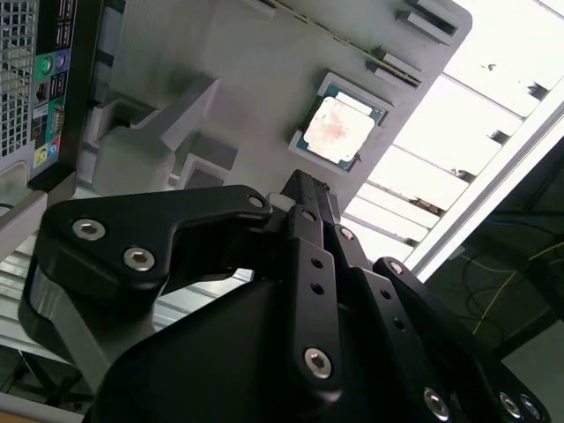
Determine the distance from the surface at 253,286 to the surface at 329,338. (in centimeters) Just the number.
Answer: 2.5
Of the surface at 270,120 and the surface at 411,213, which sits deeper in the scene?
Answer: surface at 411,213
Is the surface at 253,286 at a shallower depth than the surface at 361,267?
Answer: yes
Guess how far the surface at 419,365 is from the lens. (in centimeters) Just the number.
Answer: 7.4
